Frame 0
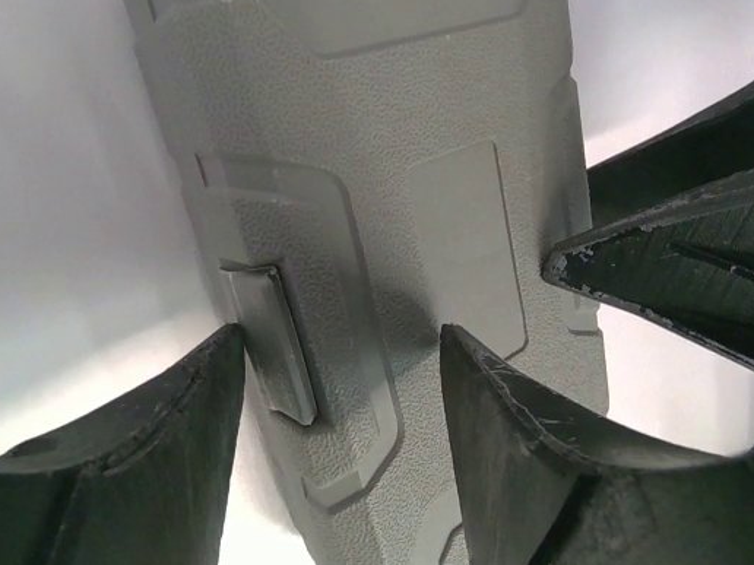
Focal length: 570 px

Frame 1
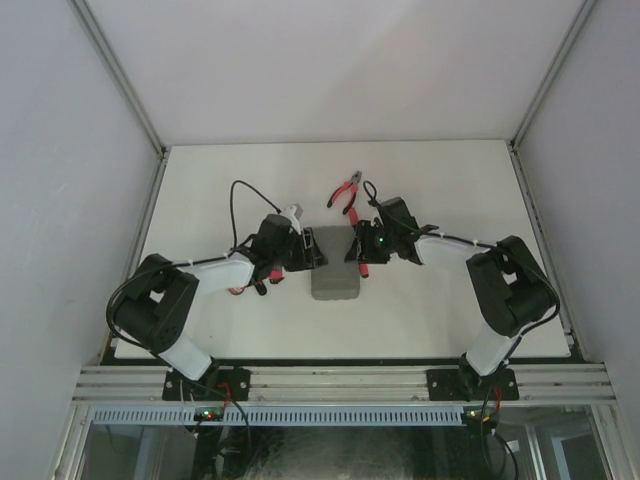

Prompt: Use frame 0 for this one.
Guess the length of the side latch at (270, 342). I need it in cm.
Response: 4.1

